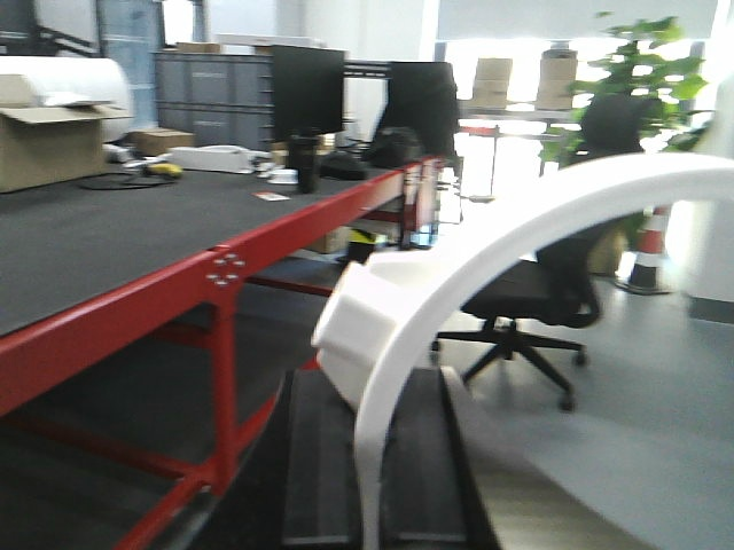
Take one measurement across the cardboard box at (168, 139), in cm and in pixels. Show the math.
True span ≈ 24.4 cm
Endpoints: (133, 144), (193, 136)
Span in pixels = √((193 − 133)² + (144 − 136)²) = 61 px
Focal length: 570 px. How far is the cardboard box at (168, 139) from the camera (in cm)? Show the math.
Distance = focal length × true span / span in pixels = 570 × 24.4 / 61 = 228.0 cm
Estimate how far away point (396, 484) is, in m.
0.082
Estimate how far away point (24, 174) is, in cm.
175.3
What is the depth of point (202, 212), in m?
1.584
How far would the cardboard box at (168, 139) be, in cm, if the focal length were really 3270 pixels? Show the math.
Distance = focal length × true span / span in pixels = 3270 × 24.4 / 61 = 1308.0 cm
